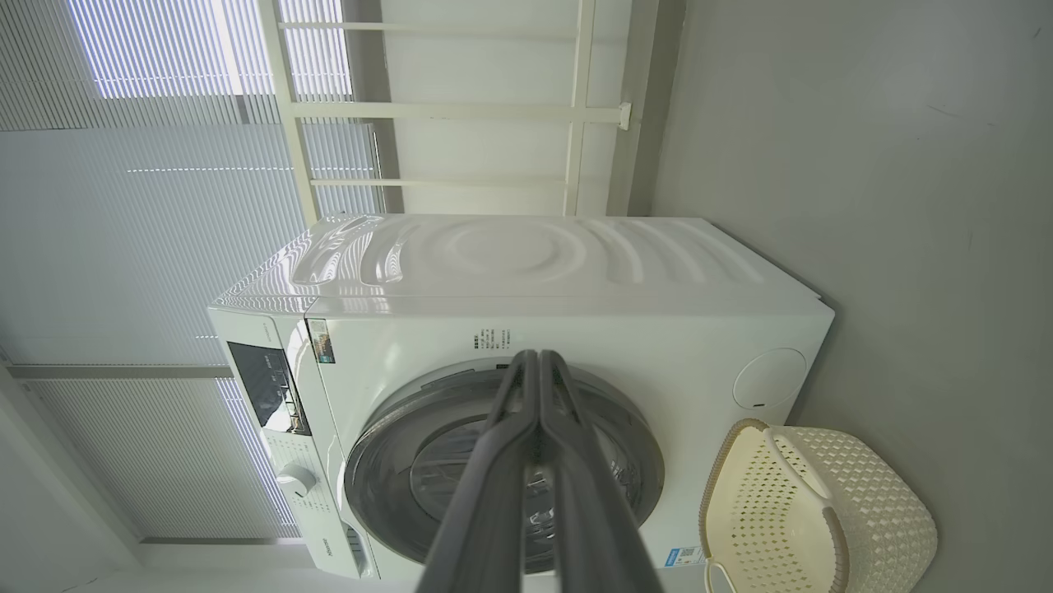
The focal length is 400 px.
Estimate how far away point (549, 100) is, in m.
1.11
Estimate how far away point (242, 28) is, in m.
1.09
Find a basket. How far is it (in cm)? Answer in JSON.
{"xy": [773, 532], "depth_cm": 58.7}
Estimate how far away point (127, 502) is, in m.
1.92
